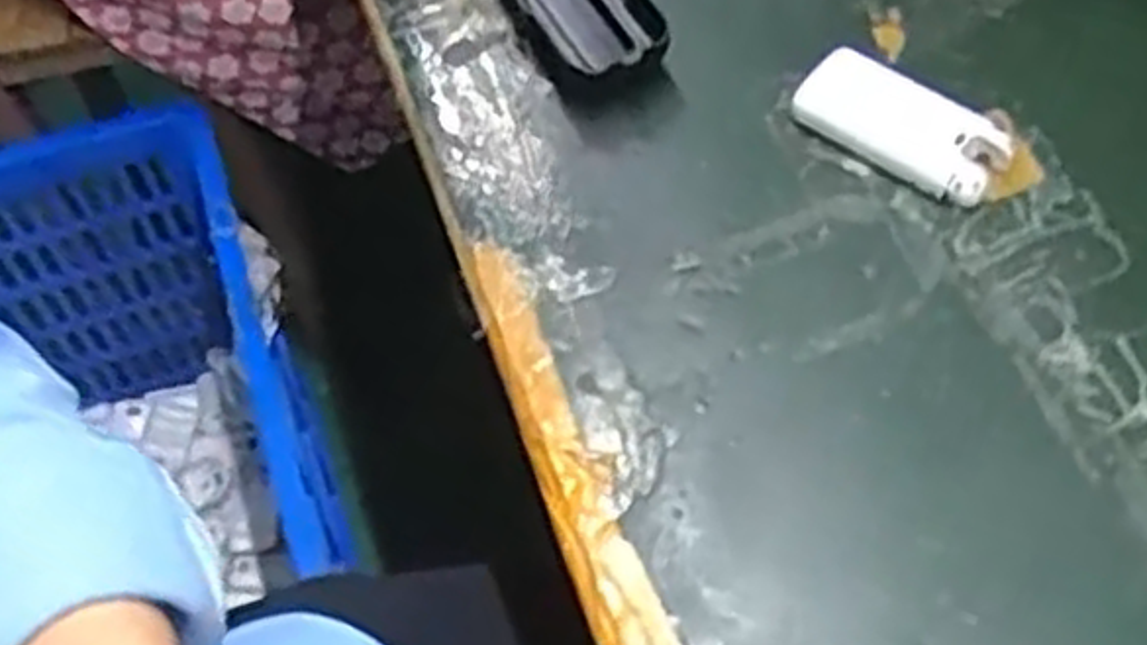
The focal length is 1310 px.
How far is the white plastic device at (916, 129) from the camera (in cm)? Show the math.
Opposite edges: (794, 91), (991, 191)
Real span ≈ 10.0 cm
Span in the image = √((991 - 794)² + (191 - 91)²) = 221 px
Depth = focal length × real span / span in the image = 1310 × 10.0 / 221 = 59.3 cm
